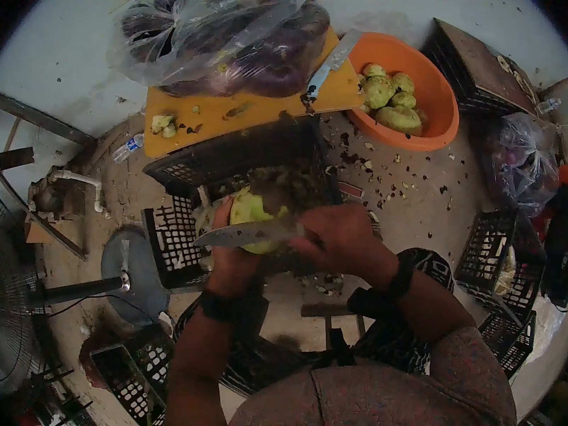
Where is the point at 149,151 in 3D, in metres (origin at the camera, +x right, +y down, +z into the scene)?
(-0.362, -0.170, 0.494)

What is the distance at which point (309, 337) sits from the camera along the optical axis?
2.200ft

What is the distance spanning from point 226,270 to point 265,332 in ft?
1.849

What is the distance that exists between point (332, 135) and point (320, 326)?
0.681m

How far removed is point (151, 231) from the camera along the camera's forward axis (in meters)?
0.505

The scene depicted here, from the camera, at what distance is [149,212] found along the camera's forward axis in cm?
51.8

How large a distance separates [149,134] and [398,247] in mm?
884

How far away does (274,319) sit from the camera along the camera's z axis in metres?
0.710

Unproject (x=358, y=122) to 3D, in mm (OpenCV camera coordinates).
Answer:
(285, -354, 759)

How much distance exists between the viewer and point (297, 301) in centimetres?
70.4

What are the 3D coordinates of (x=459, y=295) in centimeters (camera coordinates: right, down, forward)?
(72.7, 32.8, 63.6)

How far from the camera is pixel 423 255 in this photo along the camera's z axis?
310 millimetres

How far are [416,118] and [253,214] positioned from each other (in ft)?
2.270

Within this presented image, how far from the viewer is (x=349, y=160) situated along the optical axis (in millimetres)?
747

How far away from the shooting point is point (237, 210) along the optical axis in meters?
0.253

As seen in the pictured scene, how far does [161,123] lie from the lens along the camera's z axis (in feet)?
1.494

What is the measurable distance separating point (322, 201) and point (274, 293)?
1.170ft
